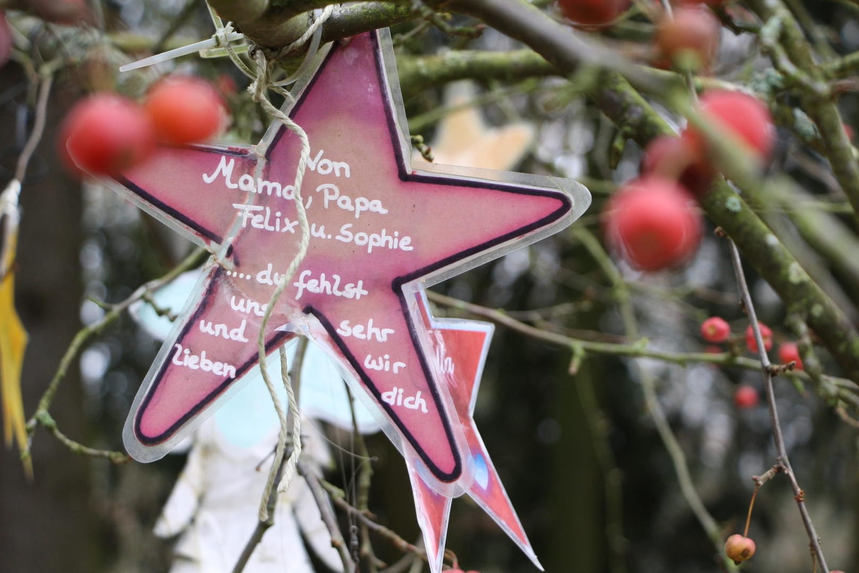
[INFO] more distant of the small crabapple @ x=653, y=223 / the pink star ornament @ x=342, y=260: pink star ornament
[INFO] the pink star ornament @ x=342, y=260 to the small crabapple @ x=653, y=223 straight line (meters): 0.11
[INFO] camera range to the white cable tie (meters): 0.30
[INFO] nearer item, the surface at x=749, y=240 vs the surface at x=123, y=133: surface at x=123, y=133
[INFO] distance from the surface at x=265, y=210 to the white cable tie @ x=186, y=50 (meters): 0.05
